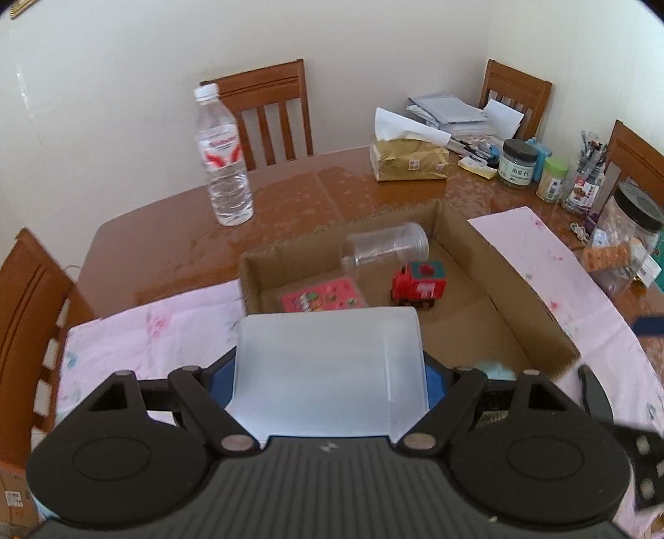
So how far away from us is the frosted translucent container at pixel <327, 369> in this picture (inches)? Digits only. 4.8
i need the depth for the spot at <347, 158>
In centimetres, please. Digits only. 59.5
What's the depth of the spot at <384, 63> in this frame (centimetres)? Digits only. 105.3
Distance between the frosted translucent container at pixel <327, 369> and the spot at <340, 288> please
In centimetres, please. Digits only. 21.5
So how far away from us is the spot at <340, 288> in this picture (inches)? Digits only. 13.2
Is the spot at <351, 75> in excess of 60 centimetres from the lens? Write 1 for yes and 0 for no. 1
